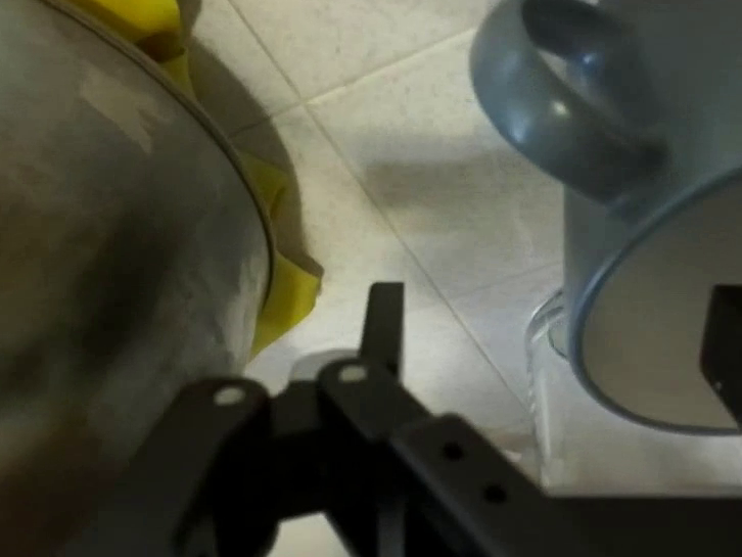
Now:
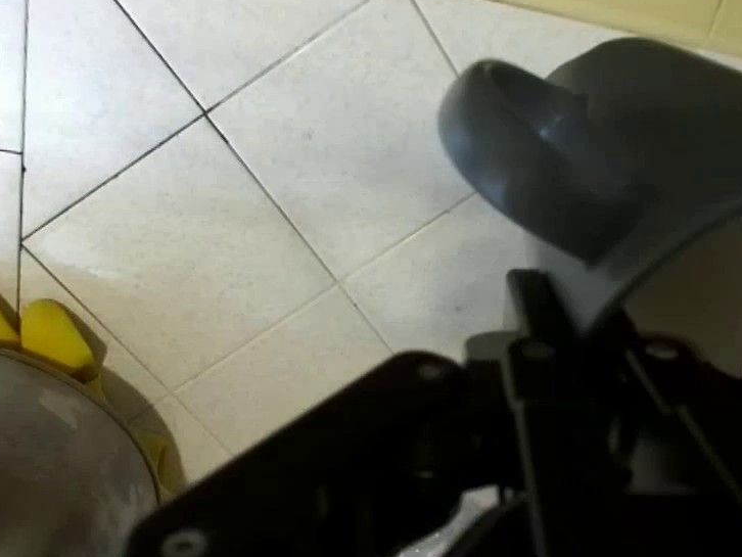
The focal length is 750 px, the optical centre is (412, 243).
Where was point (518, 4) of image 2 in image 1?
out of view
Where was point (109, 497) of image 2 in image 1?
[207, 280]
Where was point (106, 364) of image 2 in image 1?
[199, 32]
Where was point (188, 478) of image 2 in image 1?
[307, 235]
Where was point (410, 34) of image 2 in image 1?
out of view
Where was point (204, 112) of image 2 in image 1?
out of view
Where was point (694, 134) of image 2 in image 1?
moved
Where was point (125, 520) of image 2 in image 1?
[231, 320]
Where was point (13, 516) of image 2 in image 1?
[37, 318]
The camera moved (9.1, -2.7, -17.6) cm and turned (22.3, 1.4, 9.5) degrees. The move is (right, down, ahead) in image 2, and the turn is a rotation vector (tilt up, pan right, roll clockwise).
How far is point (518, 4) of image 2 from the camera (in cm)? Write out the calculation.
Match in image 1: out of view, so can't triangulate
Estimated depth ≈ 35.1 cm
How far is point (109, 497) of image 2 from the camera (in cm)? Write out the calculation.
Match in image 1: (207, 280)
Lens distortion: small
Without the rotation = (207, 280) rotated by (-22.3, -1.4, -9.5) degrees = (199, 636)
Shift in y = 636 - 497 = 139 px
Pixels from centre = 636 - 243 = 393 px
Depth = (focal length * move down - pixels from centre * move ahead) / shift = (750 * (-2.7) - 393 * (-17.6)) / 139 = (-2025 - (-6916.8)) / 139 = 4891.8 / 139 = 35.2 cm
